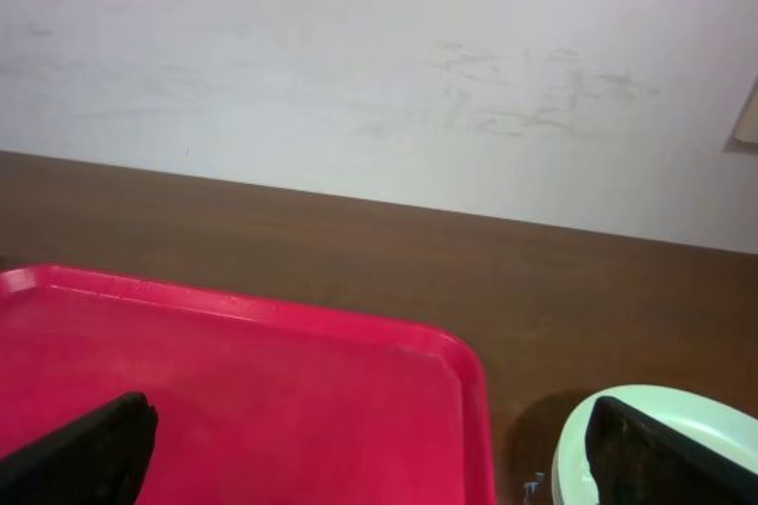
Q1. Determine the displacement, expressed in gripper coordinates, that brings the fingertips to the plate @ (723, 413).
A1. It's 223 mm to the right, 140 mm down and 146 mm forward in the gripper's frame.

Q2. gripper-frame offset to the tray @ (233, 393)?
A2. Measured from the fingertips in gripper coordinates, the tray @ (233, 393) lies 93 mm to the left, 148 mm down and 171 mm forward.

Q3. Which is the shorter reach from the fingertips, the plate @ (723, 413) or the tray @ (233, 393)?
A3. The closer one is the tray.

